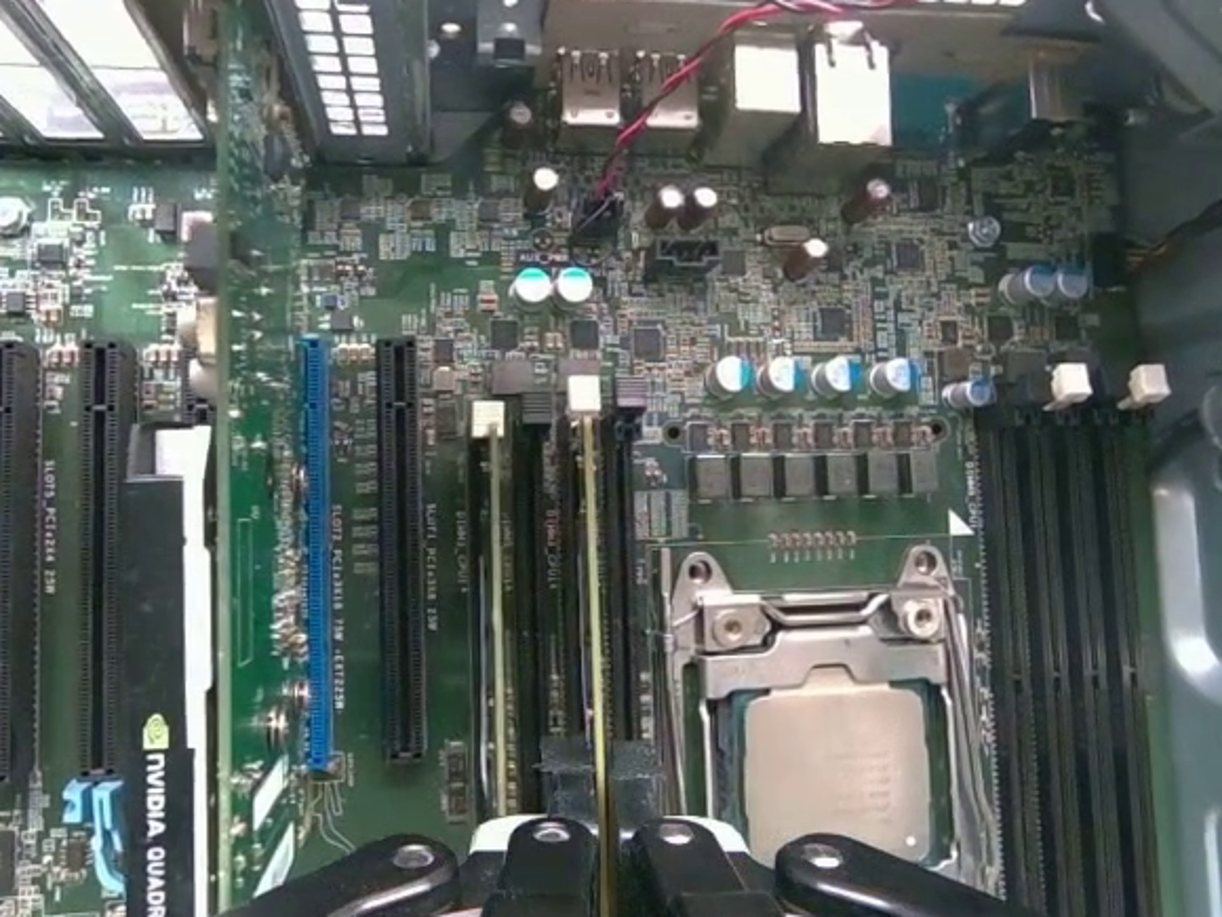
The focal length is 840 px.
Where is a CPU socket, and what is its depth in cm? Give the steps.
Pixel: (822, 709)
Edges: (664, 724), (976, 716)
Size in pixels = sqrt((976 - 664)^2 + (724 - 716)^2) = 312 px
Physical size ≈ 7.5 cm
Depth = focal length * physical size / size in pixels = 840 * 7.5 / 312 = 20.2 cm
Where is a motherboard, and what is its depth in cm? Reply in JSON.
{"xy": [361, 256], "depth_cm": 19.0}
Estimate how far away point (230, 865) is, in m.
0.11
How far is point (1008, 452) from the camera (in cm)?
20.2
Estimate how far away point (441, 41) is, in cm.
17.3
